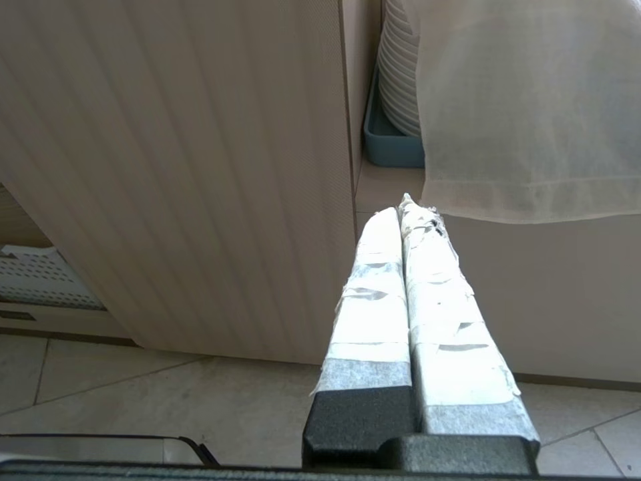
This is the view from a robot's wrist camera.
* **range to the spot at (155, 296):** 64.4 cm
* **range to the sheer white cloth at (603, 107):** 36.9 cm
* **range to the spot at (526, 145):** 38.4 cm
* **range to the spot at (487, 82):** 37.6 cm
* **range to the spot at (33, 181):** 50.4 cm
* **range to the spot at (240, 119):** 38.6 cm
